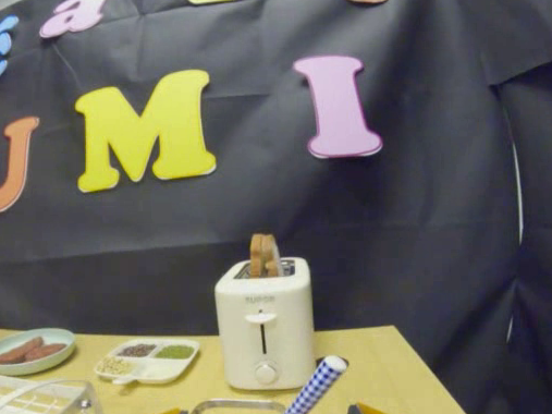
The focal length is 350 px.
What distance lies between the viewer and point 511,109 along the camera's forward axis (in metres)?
0.68

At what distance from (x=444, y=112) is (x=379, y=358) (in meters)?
0.65

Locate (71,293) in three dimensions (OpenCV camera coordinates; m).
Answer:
(-0.498, 0.216, 0.722)

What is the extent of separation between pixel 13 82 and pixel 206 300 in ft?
3.19

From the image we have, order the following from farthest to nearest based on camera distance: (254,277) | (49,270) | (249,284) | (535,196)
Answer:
(49,270), (535,196), (254,277), (249,284)

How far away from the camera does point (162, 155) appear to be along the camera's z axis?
76.0 centimetres

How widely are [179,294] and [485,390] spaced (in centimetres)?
84.1

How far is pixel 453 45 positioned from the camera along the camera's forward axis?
29.57 inches

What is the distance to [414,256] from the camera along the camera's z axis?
0.73 metres

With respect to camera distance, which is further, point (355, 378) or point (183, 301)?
point (183, 301)

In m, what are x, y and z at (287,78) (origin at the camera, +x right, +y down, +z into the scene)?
(0.029, -0.351, 0.777)

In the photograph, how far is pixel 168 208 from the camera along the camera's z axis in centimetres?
74.7

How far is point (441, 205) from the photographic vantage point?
741 mm

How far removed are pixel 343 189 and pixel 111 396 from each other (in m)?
0.63

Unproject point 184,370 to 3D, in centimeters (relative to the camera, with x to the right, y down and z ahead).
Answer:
(-14.7, 29.2, 48.4)

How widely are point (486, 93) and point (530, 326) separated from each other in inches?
25.89

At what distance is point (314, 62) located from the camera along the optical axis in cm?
77.6

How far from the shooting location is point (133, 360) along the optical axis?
50.2 centimetres

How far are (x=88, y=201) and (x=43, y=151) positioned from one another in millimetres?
230

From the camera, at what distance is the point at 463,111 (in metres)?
0.74

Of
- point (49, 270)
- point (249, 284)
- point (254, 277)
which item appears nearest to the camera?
point (249, 284)

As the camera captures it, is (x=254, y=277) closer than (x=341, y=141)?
Yes
